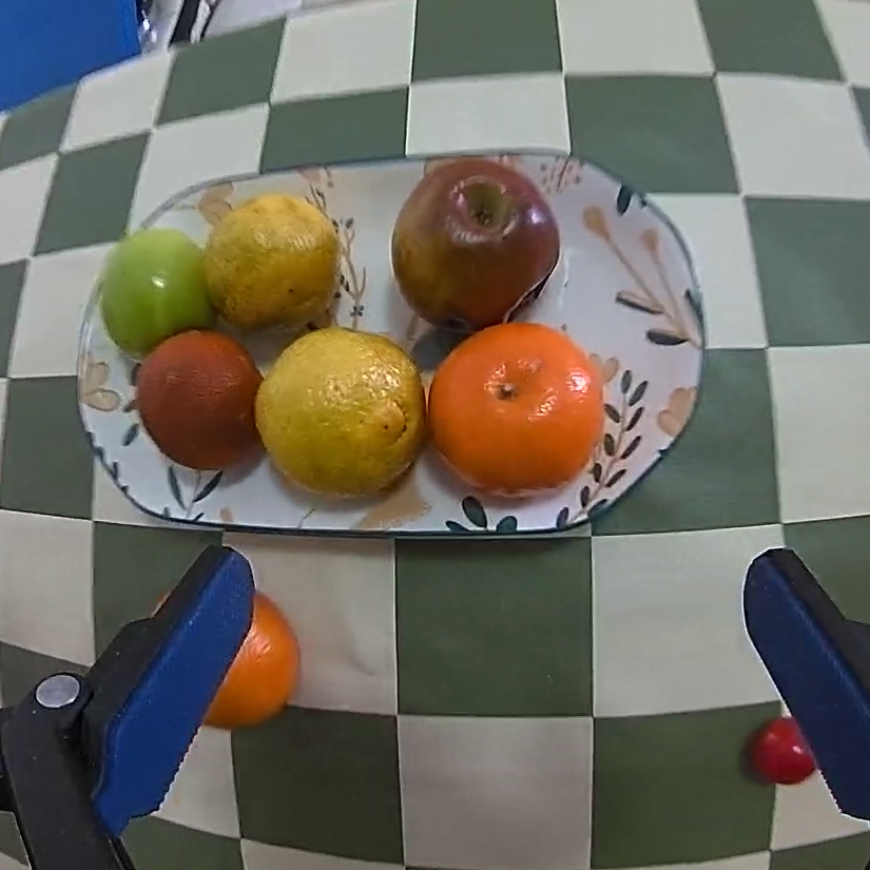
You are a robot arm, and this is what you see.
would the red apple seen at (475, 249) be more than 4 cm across Yep.
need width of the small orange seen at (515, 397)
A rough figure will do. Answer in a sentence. The small orange seen at (515, 397) is roughly 6 cm across.
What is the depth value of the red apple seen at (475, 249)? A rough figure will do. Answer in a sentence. The camera is separated from the red apple seen at (475, 249) by 22 cm.
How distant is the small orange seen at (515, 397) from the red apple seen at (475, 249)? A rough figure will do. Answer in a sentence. Measured point to point, the red apple seen at (475, 249) and the small orange seen at (515, 397) are 5 cm apart.
